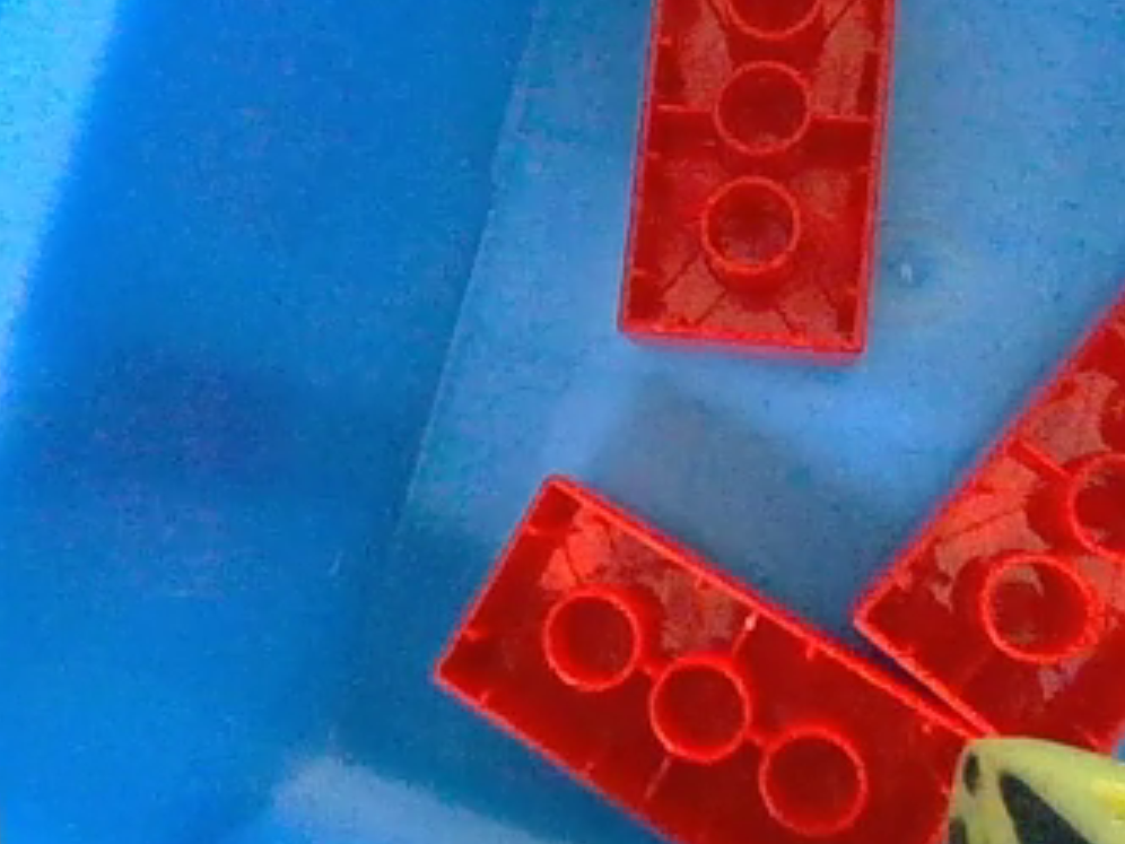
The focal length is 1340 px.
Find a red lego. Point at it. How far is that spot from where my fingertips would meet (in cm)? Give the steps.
Where the fingertips would meet: at (466, 812), depth ≈ 9.3 cm
Red lego: at (720, 720), depth ≈ 17.0 cm
Forward = object depth − fingertip depth = 17.0 − 9.3 = 7.7 cm
Right of the fingertips ≈ 3.4 cm
Down from the fingertips ≈ 1.7 cm
Distance = √(forward² + right² + down²) = √(7.7² + 3.4² + 1.7²) = 8.6 cm
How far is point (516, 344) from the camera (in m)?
0.202
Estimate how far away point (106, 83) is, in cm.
10.7
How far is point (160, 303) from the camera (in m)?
0.123
